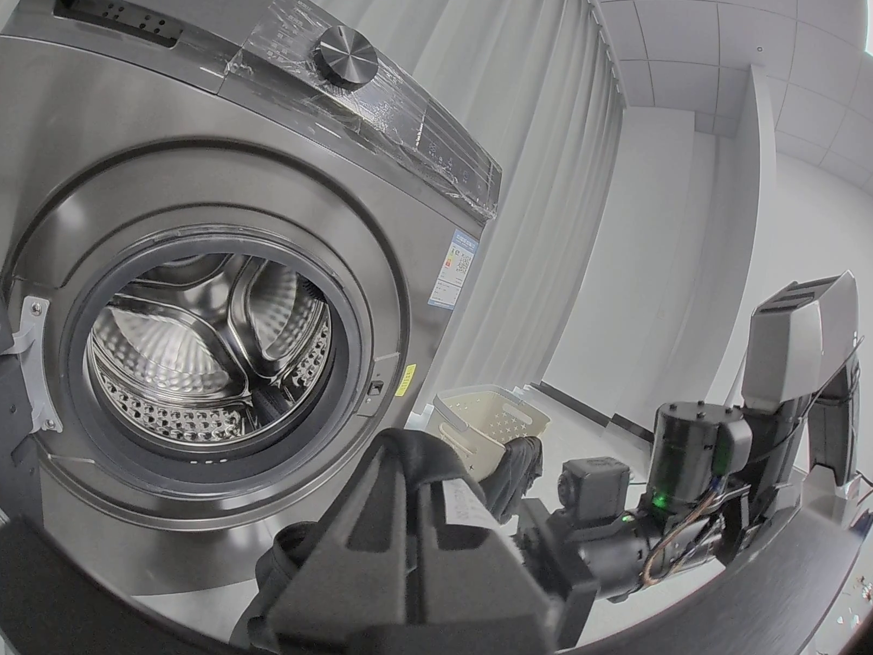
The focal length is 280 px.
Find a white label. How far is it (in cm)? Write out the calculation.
Position in the image: (464, 247)
Endpoints: (440, 307), (468, 235)
Span in the image = sqrt((468 - 440)**2 + (307 - 235)**2) = 77 px
Actual span ~ 11.6 cm
Distance = focal length * actual span / span in the image = 280 * 11.6 / 77 = 42.2 cm
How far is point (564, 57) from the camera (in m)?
1.135
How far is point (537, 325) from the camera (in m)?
1.796
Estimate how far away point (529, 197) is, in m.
1.249
